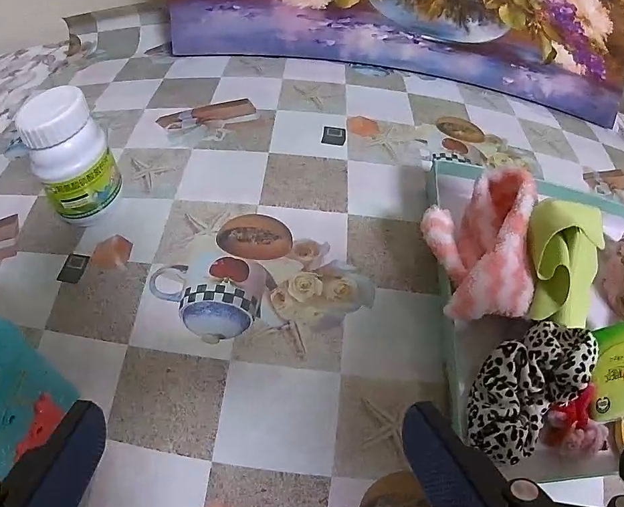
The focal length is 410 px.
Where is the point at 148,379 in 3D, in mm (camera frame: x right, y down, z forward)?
(-98, 76, 225)

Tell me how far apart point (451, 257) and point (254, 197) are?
0.156 meters

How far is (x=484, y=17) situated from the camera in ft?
1.306

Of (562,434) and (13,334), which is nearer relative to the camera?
(13,334)

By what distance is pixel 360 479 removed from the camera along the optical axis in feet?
0.664

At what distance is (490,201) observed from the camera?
26.0 centimetres

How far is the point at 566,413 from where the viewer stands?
0.211 meters

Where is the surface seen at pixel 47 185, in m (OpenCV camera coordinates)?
(-0.185, -0.053, 0.245)

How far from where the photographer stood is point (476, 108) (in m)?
0.419

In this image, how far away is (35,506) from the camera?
5.6 cm

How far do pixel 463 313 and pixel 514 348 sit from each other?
3.8 centimetres

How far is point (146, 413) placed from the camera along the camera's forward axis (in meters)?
0.212

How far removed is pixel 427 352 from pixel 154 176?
0.253 meters

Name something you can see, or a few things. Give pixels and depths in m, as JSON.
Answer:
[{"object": "pink-white fuzzy cloth", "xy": [494, 250], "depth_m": 0.223}, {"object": "teal-rimmed tray", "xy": [455, 370], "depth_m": 0.215}, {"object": "white pill bottle", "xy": [69, 156], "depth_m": 0.234}, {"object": "leopard scrunchie", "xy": [531, 380], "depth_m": 0.207}, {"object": "green cloth", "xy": [564, 257], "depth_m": 0.207}]

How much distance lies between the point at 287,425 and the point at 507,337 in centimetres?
16.0

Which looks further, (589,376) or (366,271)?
(366,271)

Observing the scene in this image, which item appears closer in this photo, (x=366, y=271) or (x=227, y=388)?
(x=227, y=388)

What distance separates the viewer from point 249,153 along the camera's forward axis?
0.345 meters
